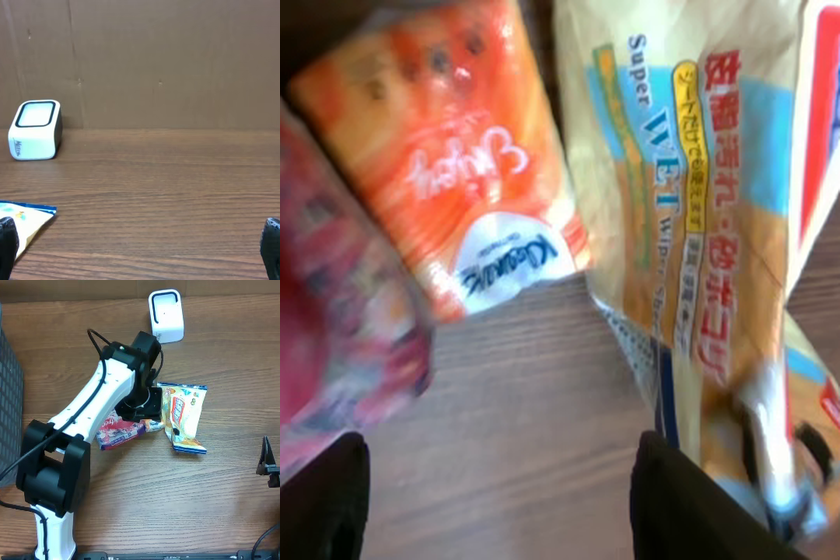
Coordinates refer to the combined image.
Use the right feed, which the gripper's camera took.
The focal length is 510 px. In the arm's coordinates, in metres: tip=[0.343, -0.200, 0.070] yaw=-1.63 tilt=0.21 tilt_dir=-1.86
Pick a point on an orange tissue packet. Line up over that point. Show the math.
Orange tissue packet: at (444, 171)
Where the gripper would land: (451, 317)
Gap right in the picture: about 0.000 m
Gap up in the picture: about 0.041 m
Picture right, in the arm's axes = (cos(yaw), sin(yaw)) = (cos(-1.63), sin(-1.63)) = (-0.059, -0.998)
Picture up, in the arm's axes = (-sin(yaw), cos(yaw)) = (0.998, -0.059)
Move = gap right * picture right + gap up * picture up = 0.000 * (-0.059, -0.998) + 0.041 * (0.998, -0.059) = (0.041, -0.002) m
New position = tip + move = (0.343, -0.200) + (0.041, -0.002) = (0.384, -0.202) m
Distance to move = sqrt(0.041^2 + (-0.002)^2) = 0.041 m
Lined up already (within 0.02 m)? 0.041 >= 0.02, so no
